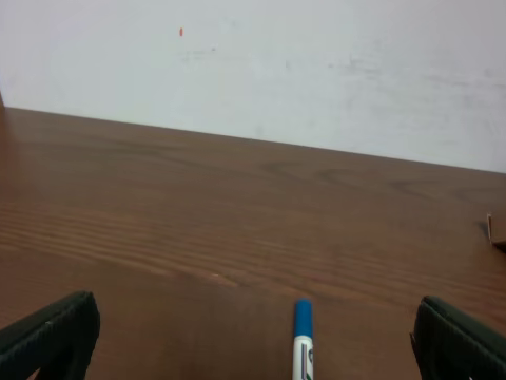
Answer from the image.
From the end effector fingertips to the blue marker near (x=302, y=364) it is 7.0 inches.
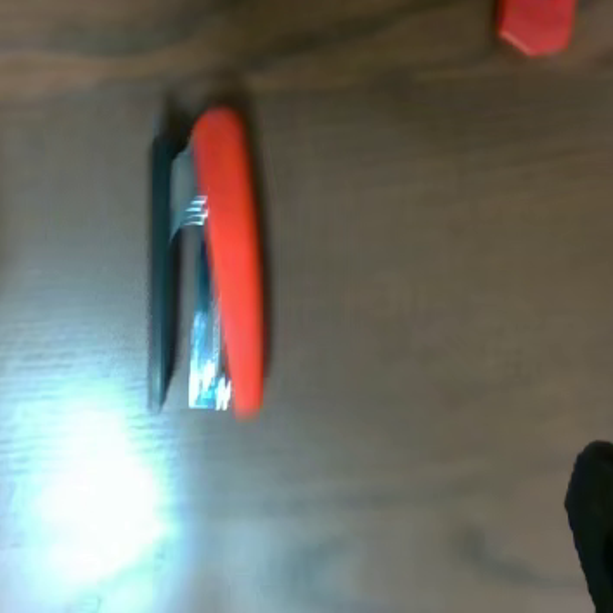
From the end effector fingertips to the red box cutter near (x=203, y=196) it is 4.3 inches.
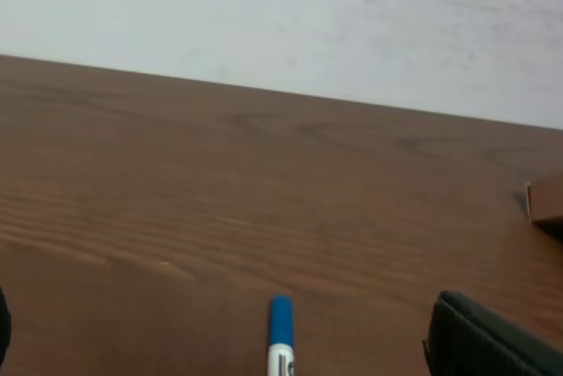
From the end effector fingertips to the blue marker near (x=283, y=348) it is 7.4 inches.
